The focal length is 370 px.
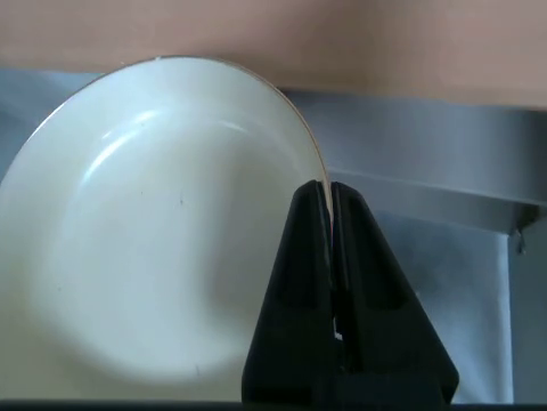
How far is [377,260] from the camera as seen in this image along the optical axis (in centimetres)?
8.7

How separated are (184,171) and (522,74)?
5.56 inches

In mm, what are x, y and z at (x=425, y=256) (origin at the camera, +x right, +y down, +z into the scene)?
(346, 115, 823)

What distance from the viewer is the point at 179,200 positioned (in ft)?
0.507

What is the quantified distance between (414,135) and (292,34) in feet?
1.179

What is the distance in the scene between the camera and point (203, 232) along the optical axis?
14.9 centimetres

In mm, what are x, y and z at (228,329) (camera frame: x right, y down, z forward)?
(-16, 45, 138)

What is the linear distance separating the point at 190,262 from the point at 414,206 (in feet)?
2.134

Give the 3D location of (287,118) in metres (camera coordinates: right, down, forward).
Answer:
(0.005, -0.030, 0.126)

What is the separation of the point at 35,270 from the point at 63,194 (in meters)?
0.032

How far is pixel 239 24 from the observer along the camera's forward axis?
19.6 centimetres

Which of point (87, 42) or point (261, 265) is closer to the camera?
point (261, 265)

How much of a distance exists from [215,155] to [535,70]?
13.1 centimetres

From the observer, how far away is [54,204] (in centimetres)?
16.1

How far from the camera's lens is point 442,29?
156 millimetres

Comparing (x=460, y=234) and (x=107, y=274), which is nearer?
(x=107, y=274)

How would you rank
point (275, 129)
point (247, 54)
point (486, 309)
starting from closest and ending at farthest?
point (275, 129)
point (247, 54)
point (486, 309)

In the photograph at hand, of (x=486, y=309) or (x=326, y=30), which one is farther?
(x=486, y=309)

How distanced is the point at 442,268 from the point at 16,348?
0.821 m

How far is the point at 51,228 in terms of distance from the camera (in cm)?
16.0

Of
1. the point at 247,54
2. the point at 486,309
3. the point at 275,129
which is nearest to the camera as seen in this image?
the point at 275,129

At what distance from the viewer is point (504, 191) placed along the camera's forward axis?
1.431 ft

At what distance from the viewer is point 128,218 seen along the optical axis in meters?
0.159
